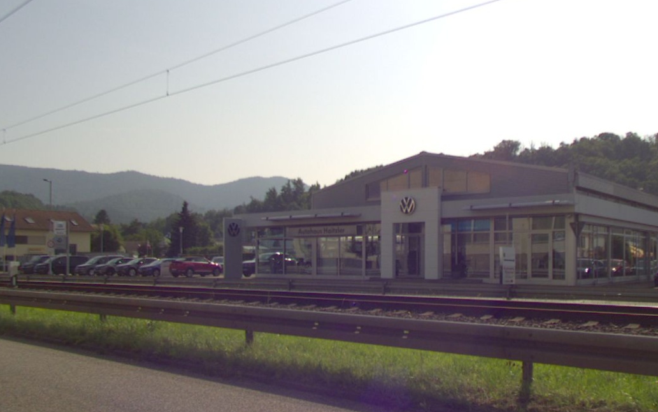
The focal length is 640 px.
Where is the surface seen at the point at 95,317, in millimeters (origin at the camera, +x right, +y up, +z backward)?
(-4308, -2012, -11960)

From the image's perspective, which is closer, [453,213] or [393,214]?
[453,213]

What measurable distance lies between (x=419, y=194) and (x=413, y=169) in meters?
2.46

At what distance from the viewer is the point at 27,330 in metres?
11.7

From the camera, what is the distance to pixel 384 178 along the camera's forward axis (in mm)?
35201

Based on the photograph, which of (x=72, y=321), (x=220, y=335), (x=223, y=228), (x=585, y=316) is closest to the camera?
(x=220, y=335)

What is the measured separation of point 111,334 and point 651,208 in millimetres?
37062

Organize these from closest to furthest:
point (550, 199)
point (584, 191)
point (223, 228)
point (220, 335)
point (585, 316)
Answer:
point (220, 335) → point (585, 316) → point (550, 199) → point (584, 191) → point (223, 228)

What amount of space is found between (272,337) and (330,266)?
28.7m

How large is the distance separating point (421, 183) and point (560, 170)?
7569 mm

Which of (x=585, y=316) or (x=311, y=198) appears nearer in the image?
(x=585, y=316)

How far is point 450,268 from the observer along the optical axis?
3146 cm

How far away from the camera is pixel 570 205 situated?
1062 inches

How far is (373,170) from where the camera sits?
3583 centimetres

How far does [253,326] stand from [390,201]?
25.5 m

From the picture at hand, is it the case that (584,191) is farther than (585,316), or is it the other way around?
(584,191)

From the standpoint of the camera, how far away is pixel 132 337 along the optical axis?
9.49 meters

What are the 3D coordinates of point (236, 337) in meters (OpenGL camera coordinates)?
(-1.33, -1.84, -9.16)

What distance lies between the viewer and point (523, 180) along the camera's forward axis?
2982cm

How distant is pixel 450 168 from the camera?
32515 mm

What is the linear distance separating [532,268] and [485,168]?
5379 millimetres

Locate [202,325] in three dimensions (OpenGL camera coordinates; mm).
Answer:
(-1733, -1614, -8840)

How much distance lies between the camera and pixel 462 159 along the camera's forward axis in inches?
1261
